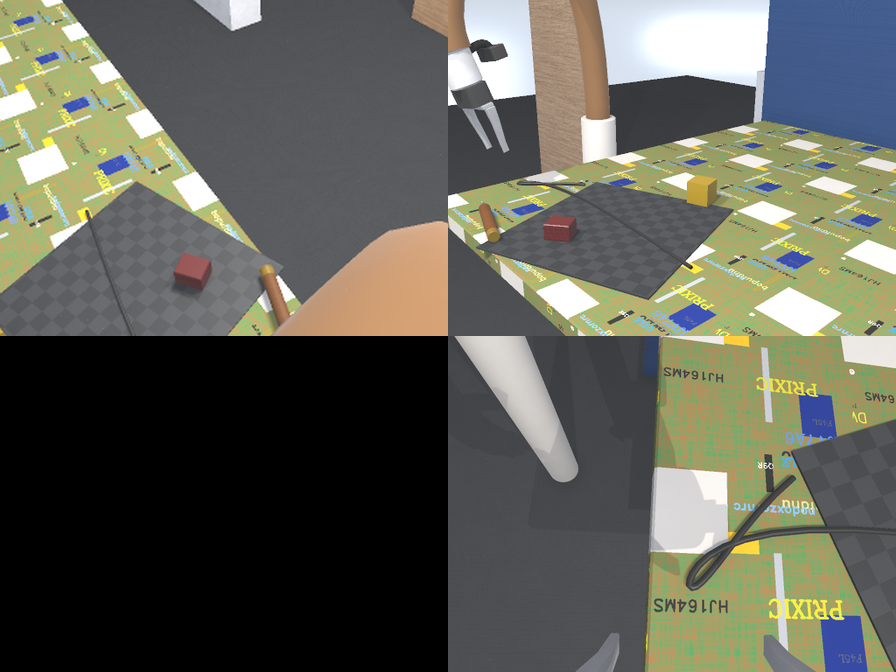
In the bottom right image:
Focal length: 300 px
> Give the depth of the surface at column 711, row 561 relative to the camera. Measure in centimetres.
21.8 cm
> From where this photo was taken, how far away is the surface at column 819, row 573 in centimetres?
22.7 cm
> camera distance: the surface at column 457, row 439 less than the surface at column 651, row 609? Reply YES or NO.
NO
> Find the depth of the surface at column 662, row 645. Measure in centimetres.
19.9 cm
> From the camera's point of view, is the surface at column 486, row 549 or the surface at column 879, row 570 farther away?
the surface at column 486, row 549
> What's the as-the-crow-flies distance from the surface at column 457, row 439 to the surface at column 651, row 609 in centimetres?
102.9 cm
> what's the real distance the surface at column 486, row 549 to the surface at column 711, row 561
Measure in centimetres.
87.0 cm
